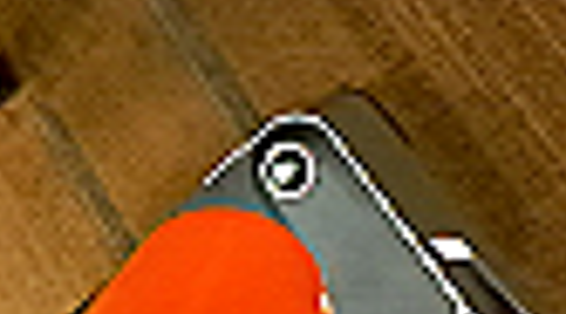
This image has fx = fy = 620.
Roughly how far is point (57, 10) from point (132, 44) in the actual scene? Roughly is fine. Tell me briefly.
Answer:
174 mm
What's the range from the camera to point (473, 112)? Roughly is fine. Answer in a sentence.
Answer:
That's 804 mm.
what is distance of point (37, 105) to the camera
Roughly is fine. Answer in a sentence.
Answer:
The depth is 1113 mm.
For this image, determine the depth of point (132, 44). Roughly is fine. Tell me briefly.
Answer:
Roughly 1012 mm from the viewpoint.
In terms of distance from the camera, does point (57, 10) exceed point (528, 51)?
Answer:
Yes
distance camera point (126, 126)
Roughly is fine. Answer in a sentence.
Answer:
The camera is 1030 mm from point (126, 126).
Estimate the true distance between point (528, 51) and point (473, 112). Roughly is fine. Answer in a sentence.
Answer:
My estimate is 94 mm.
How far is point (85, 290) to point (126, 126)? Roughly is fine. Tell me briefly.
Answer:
approx 318 mm
